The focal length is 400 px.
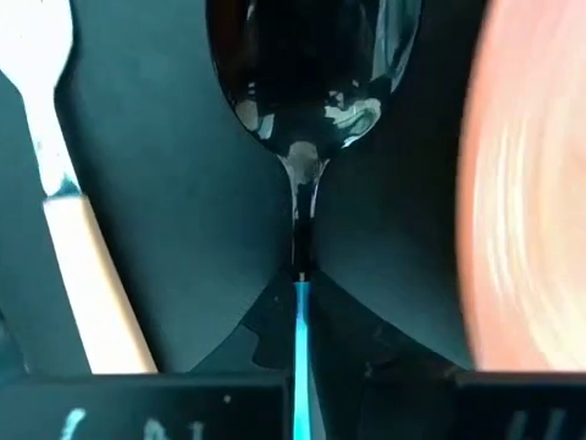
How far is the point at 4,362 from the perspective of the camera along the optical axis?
11.1 cm

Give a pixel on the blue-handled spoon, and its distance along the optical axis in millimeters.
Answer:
(313, 61), 85 millimeters

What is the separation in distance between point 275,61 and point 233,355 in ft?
0.198

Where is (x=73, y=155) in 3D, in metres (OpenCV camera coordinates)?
(-0.056, -0.016, 0.097)

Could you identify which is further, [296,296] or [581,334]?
[581,334]

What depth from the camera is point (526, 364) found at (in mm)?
117

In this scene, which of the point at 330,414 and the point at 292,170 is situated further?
the point at 292,170

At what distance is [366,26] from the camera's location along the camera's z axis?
83mm

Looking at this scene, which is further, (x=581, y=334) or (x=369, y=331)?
(x=581, y=334)

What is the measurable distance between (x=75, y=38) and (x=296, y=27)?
52mm

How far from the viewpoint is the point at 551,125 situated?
0.096 meters

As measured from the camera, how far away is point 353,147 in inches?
3.74

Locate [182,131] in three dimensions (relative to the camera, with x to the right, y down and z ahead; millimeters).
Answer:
(-27, -22, 96)

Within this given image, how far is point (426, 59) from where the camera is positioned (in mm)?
91

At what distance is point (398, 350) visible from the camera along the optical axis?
0.063 meters

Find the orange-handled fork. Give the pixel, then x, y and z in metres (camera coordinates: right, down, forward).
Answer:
(93, 293), at (-0.053, 0.019, 0.099)

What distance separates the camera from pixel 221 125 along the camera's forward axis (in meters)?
0.095

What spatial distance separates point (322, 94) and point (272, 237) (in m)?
0.038

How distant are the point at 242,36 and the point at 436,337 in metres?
0.095
